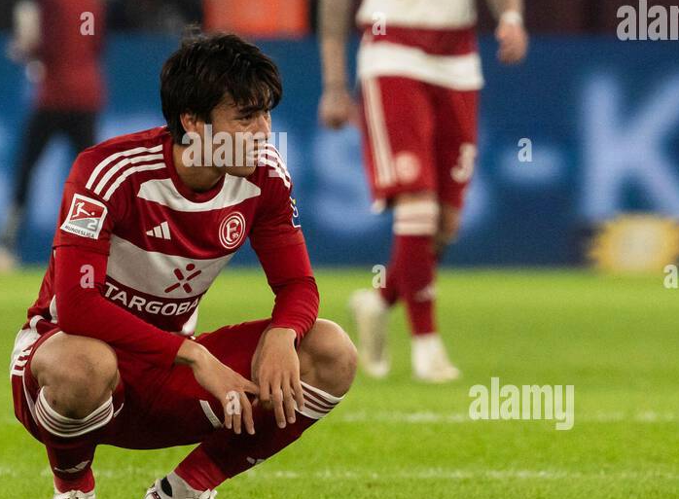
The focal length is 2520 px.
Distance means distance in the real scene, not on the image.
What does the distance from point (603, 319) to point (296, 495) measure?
6796 millimetres

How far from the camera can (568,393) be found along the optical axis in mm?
9621

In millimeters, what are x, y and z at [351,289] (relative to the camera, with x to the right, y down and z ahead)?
(75, 248, 15674)

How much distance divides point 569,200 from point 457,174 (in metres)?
7.40

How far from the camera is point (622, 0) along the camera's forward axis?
2213 cm

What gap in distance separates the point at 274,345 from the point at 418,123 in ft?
14.2

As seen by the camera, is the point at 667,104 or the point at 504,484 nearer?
the point at 504,484

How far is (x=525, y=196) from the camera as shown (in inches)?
691

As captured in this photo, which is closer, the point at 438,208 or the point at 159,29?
the point at 438,208

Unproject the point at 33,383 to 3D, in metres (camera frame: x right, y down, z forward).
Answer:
(-0.71, 0.31, 5.80)

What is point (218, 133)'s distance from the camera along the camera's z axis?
5646 millimetres

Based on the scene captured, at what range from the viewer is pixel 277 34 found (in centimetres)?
1836

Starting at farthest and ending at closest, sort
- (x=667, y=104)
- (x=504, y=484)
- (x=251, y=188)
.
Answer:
1. (x=667, y=104)
2. (x=504, y=484)
3. (x=251, y=188)

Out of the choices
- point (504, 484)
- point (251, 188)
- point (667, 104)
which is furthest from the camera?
point (667, 104)

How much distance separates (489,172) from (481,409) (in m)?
8.50

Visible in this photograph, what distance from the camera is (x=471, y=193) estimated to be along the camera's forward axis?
1746 cm

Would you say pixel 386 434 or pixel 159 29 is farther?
pixel 159 29

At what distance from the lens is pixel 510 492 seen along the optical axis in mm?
6971

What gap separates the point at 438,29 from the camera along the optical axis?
10087 mm

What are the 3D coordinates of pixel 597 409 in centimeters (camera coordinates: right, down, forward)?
(93, 58, 911)

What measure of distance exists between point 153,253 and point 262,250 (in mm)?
271

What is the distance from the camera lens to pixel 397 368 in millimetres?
10814

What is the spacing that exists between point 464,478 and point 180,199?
1.82 metres
